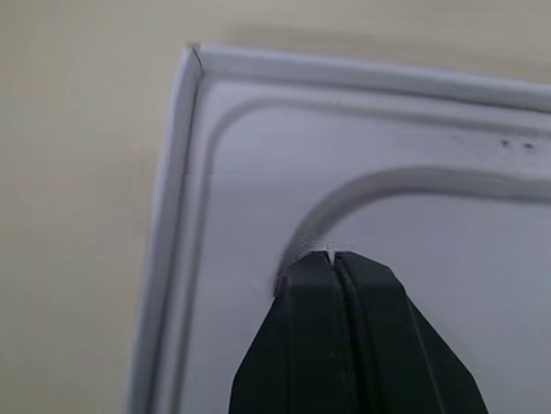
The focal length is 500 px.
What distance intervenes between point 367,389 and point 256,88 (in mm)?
72

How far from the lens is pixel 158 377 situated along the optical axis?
0.298 feet

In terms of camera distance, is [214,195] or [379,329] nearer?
[379,329]

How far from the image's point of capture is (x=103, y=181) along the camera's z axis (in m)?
0.106

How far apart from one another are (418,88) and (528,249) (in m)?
0.042

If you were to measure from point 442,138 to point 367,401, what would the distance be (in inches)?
2.65

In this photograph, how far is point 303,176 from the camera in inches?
4.14

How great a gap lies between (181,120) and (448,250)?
6.1 cm

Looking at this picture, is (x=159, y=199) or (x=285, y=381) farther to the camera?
(x=159, y=199)

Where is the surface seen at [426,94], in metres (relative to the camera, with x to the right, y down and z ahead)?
(0.034, -0.025, 0.113)

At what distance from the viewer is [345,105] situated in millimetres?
112

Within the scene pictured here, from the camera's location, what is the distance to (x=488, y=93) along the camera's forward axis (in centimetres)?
11.0

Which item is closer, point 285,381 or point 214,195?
point 285,381

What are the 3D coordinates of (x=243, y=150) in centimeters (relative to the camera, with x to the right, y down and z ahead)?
(-0.7, -1.2, 10.6)

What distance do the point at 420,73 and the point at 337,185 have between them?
3.1cm

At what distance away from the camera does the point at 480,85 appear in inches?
4.28

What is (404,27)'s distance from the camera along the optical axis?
0.124 metres

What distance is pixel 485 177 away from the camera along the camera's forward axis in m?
0.107

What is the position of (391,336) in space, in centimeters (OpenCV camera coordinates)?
(1.5, 1.7, 6.6)

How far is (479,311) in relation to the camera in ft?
0.329

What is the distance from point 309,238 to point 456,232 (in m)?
0.031
